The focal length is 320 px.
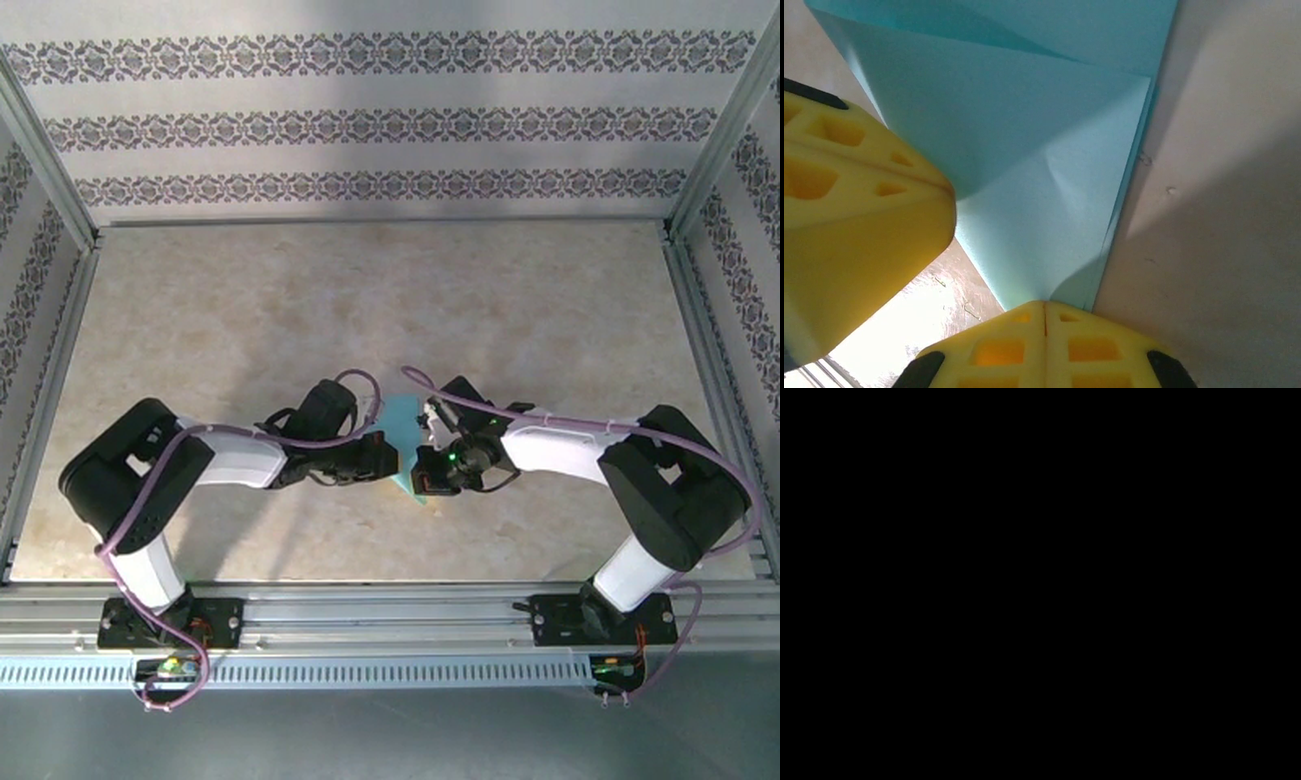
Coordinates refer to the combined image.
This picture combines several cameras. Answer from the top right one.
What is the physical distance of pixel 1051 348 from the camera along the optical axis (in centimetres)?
6.5

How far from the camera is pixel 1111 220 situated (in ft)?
0.24

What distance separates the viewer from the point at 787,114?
0.07 m

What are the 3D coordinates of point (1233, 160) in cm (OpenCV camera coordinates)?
(3.4, -0.7, 5.7)

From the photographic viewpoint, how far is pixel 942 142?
91 mm

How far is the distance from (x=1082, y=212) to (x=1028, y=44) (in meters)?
0.04

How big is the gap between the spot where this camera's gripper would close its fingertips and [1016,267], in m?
0.02

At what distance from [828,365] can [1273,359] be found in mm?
265

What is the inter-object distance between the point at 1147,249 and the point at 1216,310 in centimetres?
1.9

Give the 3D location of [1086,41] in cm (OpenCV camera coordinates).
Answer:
(0.9, -3.1, 6.3)

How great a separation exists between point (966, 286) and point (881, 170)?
2.26 inches

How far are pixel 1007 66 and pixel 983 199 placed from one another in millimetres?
36

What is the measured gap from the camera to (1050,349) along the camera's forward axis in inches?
2.55

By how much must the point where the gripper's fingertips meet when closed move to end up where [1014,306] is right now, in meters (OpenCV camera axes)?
(-0.009, -0.001, 0.006)

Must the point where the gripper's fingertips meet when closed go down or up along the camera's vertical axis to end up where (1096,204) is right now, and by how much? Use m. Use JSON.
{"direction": "up", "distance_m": 0.034}

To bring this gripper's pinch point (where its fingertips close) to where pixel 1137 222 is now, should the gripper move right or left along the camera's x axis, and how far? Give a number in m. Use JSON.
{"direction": "right", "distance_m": 0.020}

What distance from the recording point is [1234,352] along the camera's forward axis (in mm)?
68

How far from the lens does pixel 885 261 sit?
0.06 m

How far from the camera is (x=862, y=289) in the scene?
0.198 ft

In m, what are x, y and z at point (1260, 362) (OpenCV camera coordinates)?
(0.045, 0.034, 0.066)

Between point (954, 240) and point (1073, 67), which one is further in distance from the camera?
point (954, 240)

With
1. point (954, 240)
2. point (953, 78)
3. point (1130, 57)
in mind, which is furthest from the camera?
point (954, 240)

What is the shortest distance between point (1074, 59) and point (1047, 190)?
0.099 feet

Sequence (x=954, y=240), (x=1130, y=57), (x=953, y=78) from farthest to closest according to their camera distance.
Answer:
(x=954, y=240), (x=953, y=78), (x=1130, y=57)

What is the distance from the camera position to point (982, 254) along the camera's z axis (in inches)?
3.91

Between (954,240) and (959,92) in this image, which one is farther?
(954,240)
